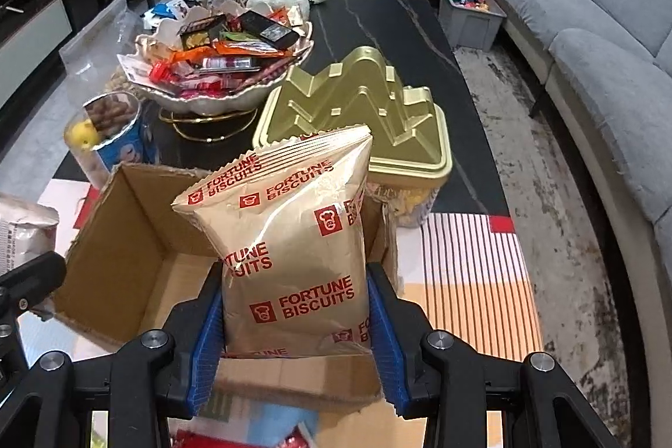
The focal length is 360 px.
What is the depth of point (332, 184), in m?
0.10
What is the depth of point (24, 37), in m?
1.08
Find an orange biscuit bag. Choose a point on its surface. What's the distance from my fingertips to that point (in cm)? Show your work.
Where the fingertips would meet: pixel (299, 273), depth ≈ 12.9 cm
Orange biscuit bag: pixel (279, 214), depth ≈ 9.3 cm
Forward = object depth - fingertip depth = 9.3 - 12.9 = -3.6 cm
Right of the fingertips ≈ -0.5 cm
Down from the fingertips ≈ -2.6 cm
Straight-line distance = √(forward² + right² + down²) = √((-3.6)² + (-0.5)² + (-2.6)²) = 4.5 cm
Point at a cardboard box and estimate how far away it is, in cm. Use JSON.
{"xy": [137, 258], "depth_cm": 32.7}
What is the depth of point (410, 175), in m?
0.34
